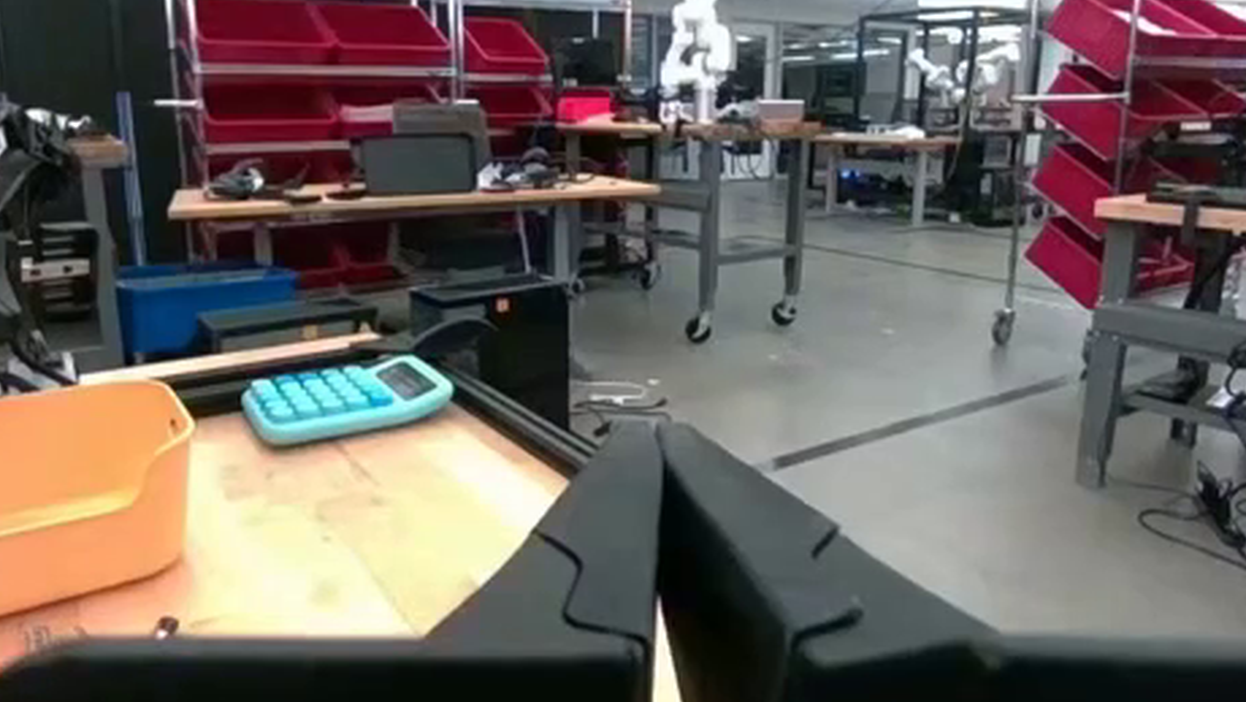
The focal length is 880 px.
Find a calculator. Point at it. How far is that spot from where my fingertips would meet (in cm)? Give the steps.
Where the fingertips would meet: at (653, 453), depth ~ 10.9 cm
Calculator: at (304, 407), depth ~ 67.3 cm
Forward = object depth - fingertip depth = 67.3 - 10.9 = 56.4 cm
Right of the fingertips ~ -21.2 cm
Down from the fingertips ~ 6.1 cm
Total distance = sqrt(forward**2 + right**2 + down**2) = sqrt(56.4**2 + (-21.2)**2 + 6.1**2) = 60.6 cm
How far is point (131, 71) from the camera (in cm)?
397.2
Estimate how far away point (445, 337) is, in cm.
82.9
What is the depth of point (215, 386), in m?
0.75
